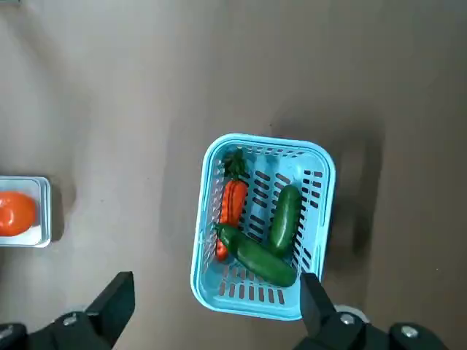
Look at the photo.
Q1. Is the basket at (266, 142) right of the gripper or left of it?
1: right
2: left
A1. 1

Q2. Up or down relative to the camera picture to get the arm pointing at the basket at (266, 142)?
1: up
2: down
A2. 1

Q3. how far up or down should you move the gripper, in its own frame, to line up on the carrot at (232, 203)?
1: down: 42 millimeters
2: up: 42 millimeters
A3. 1

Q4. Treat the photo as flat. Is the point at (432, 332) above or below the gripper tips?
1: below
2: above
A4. 1

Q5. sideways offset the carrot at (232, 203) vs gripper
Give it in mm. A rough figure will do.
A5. Right: 3 millimeters

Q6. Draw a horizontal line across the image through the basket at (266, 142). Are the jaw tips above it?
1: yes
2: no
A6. 2

